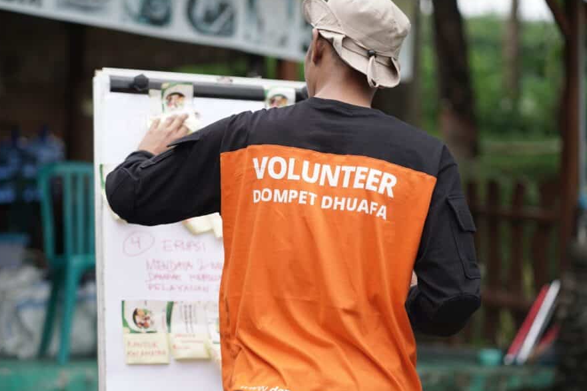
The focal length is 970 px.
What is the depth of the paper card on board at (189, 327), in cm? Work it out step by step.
Endpoints: (185, 301), (190, 360)
Real span ≈ 19.6 cm
Apparent span = √((190 − 185)² + (360 − 301)²) = 59 px
Distance = focal length × real span ÷ apparent span = 970 × 19.6 ÷ 59 = 322.2 cm
